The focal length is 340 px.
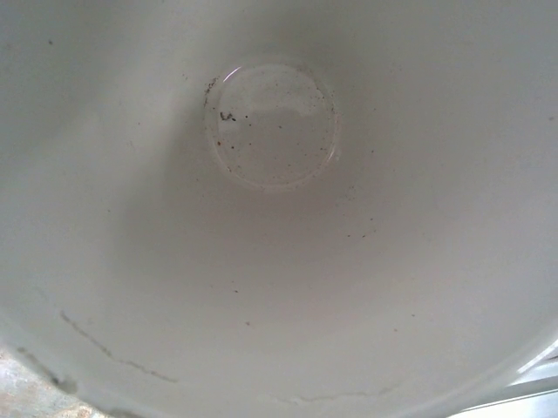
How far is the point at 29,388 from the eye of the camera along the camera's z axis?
0.164 m

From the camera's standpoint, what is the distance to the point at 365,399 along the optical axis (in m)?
0.055

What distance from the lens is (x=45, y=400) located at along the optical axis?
165 millimetres

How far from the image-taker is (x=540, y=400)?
0.613 feet

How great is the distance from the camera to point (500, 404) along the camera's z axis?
0.186m

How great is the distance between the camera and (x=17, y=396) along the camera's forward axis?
165 millimetres
